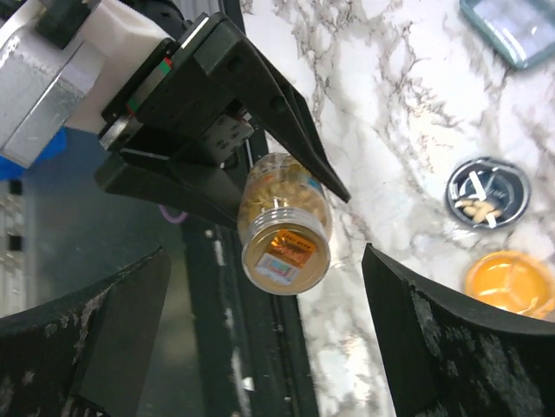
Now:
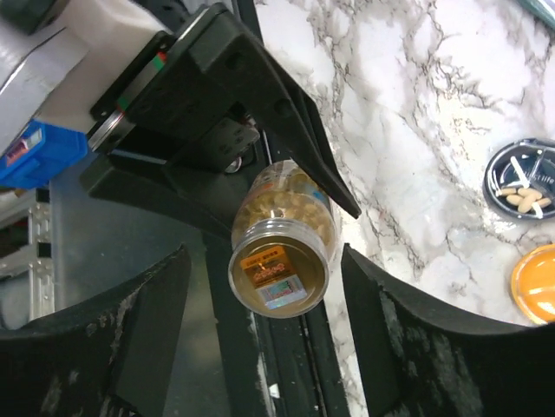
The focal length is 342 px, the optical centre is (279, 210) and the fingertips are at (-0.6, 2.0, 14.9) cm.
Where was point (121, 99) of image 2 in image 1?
[131, 101]
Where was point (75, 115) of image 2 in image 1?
[88, 118]
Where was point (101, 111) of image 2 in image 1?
[111, 113]
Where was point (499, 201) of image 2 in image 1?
[458, 211]
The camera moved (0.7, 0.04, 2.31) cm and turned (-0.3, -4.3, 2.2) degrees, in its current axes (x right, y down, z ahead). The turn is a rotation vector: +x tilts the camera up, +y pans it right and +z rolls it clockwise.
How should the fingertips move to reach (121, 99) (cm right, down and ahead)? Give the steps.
Match in image 1: (131, 101)
Lens distortion: small
With the camera's turn undone = (131, 101) rotated by (0.3, 4.3, -2.2) degrees = (156, 107)
Disparity in x = 156 - 121 = 35 px
Pixels from centre = 156 - 279 = -123 px
Depth = (focal length × move right - pixels from centre × move ahead) / disparity = (342 × 0.7 - (-123) × 2.31) / 35 = (239.4 - (-284.13)) / 35 = 523.53 / 35 = 15.0 cm
Right of the camera = (x - centre x) × depth / focal length = (121 - 279) × 15.0 / 342 = -6.9 cm
Down from the camera = (y - centre y) × depth / focal length = (99 - 210) × 15.0 / 342 = -4.9 cm
Offset = (right, down, depth) - fingertips = (-6.9, -4.9, 15.0) - (-0.6, 2.0, 14.9) = (-6.3, -6.9, 0.1) cm
Between the fingers? no
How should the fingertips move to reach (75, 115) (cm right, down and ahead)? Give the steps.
Match in image 1: (88, 118)
Lens distortion: small
With the camera's turn undone = (88, 118) rotated by (0.3, 4.3, -2.2) degrees = (117, 126)
Disparity in x = 117 - 75 = 42 px
Pixels from centre = 117 - 279 = -162 px
Depth = (focal length × move right - pixels from centre × move ahead) / disparity = (342 × 0.7 - (-162) × 2.31) / 42 = (239.4 - (-374.22)) / 42 = 613.62 / 42 = 14.6 cm
Right of the camera ≈ -8.9 cm
Down from the camera ≈ -4.1 cm
Offset = (right, down, depth) - fingertips = (-8.9, -4.1, 14.6) - (-0.6, 2.0, 14.9) = (-8.3, -6.1, -0.3) cm
Between the fingers? no
